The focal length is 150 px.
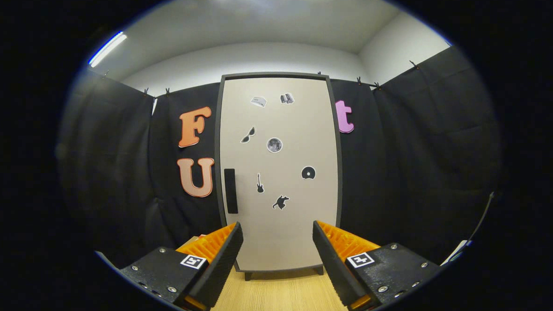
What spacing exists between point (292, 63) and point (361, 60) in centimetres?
73.9

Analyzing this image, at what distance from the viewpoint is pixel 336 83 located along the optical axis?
1.044 metres

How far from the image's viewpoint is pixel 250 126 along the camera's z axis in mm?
416

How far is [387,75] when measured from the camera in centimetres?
82.2

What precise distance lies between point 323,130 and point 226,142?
0.278m

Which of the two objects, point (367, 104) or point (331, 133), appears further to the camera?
point (367, 104)

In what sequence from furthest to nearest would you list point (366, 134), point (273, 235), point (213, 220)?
point (366, 134), point (213, 220), point (273, 235)

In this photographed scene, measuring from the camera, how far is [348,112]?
1.024 metres

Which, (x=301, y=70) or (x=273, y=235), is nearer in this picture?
(x=273, y=235)

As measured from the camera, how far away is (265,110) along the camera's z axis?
42.3 cm

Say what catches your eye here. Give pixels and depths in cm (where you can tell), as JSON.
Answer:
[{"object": "dark vertical handle", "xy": [230, 191], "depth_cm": 37.8}, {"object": "shoe cabinet", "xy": [277, 173], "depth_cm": 40.9}, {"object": "light wooden floor", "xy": [277, 299]}]

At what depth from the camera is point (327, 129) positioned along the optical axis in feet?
1.393

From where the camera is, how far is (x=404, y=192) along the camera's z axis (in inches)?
29.16

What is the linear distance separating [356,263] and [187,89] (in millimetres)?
1390

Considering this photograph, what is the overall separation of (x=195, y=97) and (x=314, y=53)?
1162 millimetres

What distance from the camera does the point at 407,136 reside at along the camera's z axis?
2.407 ft

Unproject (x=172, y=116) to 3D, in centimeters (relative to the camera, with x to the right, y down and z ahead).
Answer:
(-80.4, -35.2, 95.5)

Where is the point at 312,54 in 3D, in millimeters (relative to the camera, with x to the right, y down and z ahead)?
(334, -1108, 1117)
